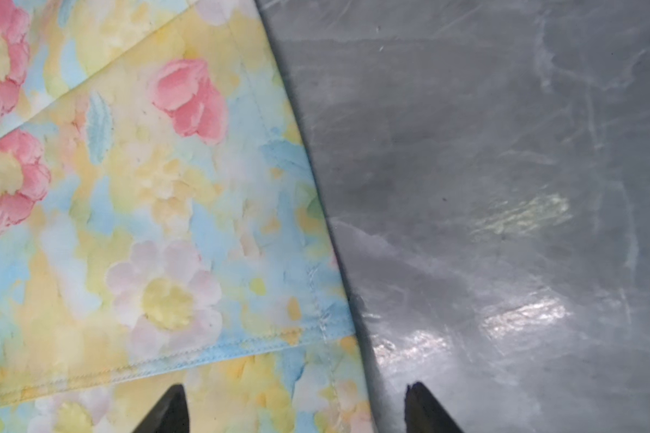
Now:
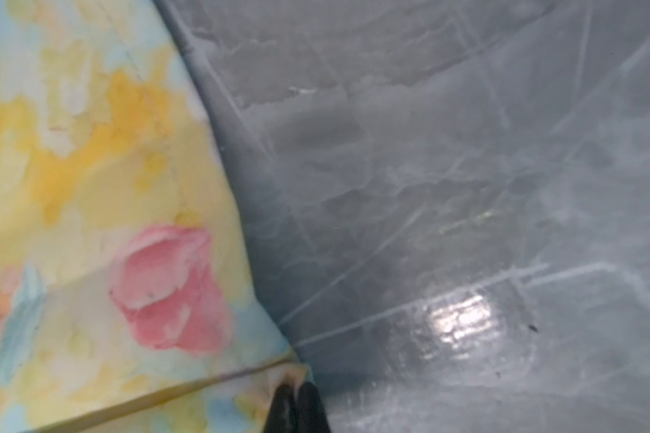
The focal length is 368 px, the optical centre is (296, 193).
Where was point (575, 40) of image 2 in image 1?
out of view
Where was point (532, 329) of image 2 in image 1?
out of view
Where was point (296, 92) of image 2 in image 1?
out of view
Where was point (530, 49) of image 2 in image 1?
out of view
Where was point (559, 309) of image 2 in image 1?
out of view
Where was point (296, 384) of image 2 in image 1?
moved
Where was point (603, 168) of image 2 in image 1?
out of view
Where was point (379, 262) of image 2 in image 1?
out of view
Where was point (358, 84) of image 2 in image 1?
out of view
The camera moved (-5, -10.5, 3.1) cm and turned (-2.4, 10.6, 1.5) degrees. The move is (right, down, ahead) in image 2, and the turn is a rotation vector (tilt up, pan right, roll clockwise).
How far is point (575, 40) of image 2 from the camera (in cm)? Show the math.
Same point in image 1: out of view, so can't triangulate
Depth by eye ≈ 8.3 cm
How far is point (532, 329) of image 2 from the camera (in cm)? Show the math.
Same point in image 1: out of view, so can't triangulate
Depth by eye ≈ 9.4 cm
